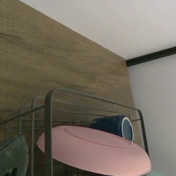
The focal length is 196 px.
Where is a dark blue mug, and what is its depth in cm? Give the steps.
Pixel: (113, 126)
Endpoints: (97, 118), (133, 130)
Size in the image = √((133 - 97)² + (130 - 118)²) = 38 px
Physical size ≈ 9.9 cm
Distance from the camera = focal length · physical size / size in the image = 196 · 9.9 / 38 = 51.1 cm
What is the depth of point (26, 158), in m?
0.095
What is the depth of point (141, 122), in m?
0.585
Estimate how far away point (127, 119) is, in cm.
50.2
